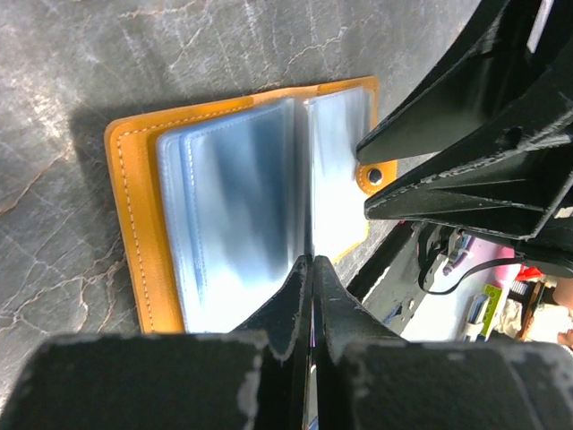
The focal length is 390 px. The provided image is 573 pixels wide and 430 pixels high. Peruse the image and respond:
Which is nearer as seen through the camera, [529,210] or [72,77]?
[72,77]

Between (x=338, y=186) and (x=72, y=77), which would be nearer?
(x=72, y=77)

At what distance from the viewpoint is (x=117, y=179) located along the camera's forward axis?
122 millimetres

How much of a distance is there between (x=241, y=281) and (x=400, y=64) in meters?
0.167

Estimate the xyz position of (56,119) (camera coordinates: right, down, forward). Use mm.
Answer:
(-61, -26, 109)

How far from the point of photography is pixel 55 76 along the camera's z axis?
0.106 meters

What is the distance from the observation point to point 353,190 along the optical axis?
219 millimetres

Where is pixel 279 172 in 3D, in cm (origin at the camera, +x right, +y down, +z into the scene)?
(-0.2, -1.8, 16.9)

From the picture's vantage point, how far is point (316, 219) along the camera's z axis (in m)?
0.198

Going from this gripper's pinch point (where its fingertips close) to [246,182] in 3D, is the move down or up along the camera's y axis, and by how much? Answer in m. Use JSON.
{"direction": "up", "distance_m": 0.032}

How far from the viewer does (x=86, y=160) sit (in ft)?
0.387

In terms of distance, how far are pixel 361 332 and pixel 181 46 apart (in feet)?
0.347

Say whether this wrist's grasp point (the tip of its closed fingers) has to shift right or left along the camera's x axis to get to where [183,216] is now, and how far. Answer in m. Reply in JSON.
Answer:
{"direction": "left", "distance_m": 0.046}

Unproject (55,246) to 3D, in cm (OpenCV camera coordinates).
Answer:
(-6.7, 0.9, 11.9)

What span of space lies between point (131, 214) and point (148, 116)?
0.031 meters

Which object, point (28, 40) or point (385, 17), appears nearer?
point (28, 40)

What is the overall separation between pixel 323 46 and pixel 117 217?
0.117 meters

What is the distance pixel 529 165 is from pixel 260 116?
0.110m

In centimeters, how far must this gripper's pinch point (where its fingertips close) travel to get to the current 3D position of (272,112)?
6.3

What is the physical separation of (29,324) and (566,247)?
373 millimetres

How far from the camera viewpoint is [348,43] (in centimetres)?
19.2

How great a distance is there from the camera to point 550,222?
32.2 cm

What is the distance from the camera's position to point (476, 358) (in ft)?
0.101

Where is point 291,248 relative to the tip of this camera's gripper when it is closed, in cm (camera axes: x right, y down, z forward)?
(-0.8, -0.3, 3.5)

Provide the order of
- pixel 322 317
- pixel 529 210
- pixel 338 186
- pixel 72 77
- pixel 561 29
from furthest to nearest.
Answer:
1. pixel 338 186
2. pixel 529 210
3. pixel 561 29
4. pixel 72 77
5. pixel 322 317

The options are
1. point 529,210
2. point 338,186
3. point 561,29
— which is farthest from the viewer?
point 338,186

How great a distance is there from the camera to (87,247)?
126 mm
